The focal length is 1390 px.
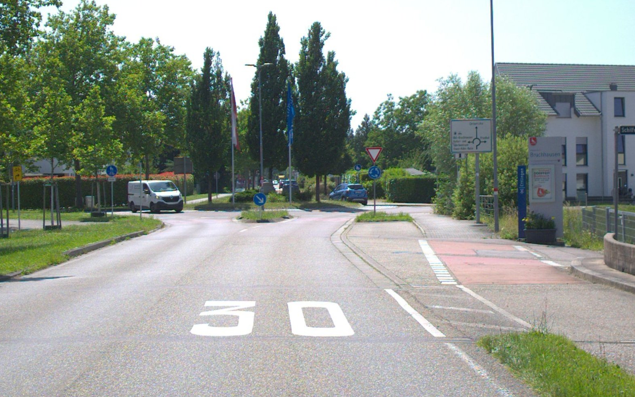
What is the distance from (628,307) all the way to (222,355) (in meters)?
6.93

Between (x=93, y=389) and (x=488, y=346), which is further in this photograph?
(x=488, y=346)

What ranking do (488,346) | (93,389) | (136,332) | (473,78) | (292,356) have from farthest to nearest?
(473,78)
(136,332)
(488,346)
(292,356)
(93,389)

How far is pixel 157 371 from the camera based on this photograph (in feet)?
35.8

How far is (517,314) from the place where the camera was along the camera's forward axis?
1610 centimetres

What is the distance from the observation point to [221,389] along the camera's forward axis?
988cm

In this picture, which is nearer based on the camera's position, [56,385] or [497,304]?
[56,385]

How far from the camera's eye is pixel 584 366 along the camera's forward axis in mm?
10885

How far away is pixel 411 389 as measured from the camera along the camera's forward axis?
10.2 meters

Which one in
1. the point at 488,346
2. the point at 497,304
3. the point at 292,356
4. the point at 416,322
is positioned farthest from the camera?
the point at 497,304

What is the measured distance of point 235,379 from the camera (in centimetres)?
1052

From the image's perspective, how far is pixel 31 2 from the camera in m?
41.4

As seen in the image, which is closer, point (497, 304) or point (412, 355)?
point (412, 355)

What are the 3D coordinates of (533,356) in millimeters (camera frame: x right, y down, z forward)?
(1765, 1285, 11405)

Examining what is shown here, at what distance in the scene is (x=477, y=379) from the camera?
419 inches

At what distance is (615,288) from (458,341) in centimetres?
718

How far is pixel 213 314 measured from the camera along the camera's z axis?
15659 mm

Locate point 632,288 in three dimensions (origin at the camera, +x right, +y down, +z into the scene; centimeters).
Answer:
(441, 124, 1951)

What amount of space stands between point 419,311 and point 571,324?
6.56 ft

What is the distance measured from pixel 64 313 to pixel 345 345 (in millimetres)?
4407

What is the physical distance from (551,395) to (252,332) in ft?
15.2

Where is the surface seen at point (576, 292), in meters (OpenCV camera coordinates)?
(3.58, 1.29, 19.25)

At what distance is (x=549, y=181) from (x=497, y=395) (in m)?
33.1
